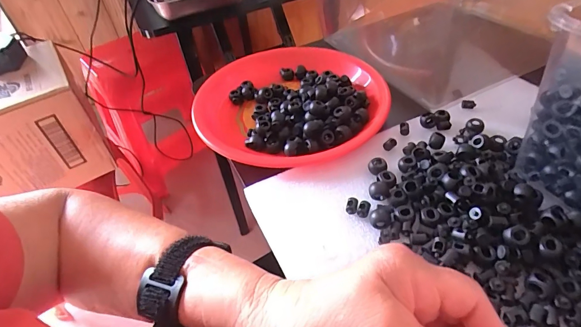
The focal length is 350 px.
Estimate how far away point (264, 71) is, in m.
0.414
